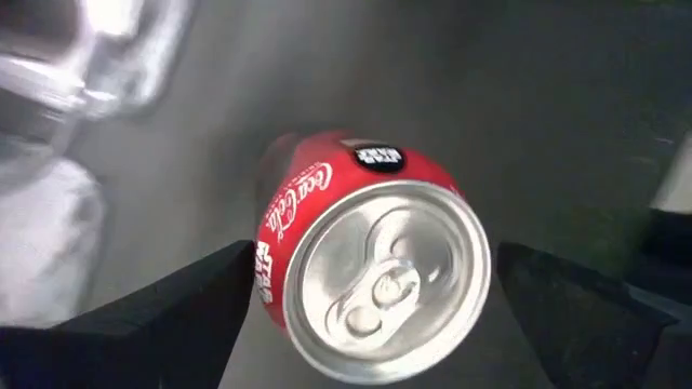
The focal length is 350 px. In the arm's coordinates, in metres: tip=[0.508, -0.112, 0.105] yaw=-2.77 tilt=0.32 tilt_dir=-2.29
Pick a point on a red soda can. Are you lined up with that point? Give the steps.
Red soda can: at (373, 253)
Spot straight below the gripper: (381, 259)
Error right in the picture ~ -0.010 m
Error up in the picture ~ 0.009 m
Picture right, in the arm's axes = (cos(yaw), sin(yaw)) = (cos(-2.77), sin(-2.77)) = (-0.932, -0.363)
Picture up, in the arm's axes = (-sin(yaw), cos(yaw)) = (0.363, -0.932)
Move = error right * picture right + error up * picture up = -0.010 * (-0.932, -0.363) + 0.009 * (0.363, -0.932) = (0.013, -0.005) m
Target = tip + move = (0.508, -0.112) + (0.013, -0.005) = (0.521, -0.117) m
Length of the move = sqrt(0.013**2 + (-0.005)**2) = 0.014 m
Lined up (within 0.02 m)? 0.014 < 0.02, so yes
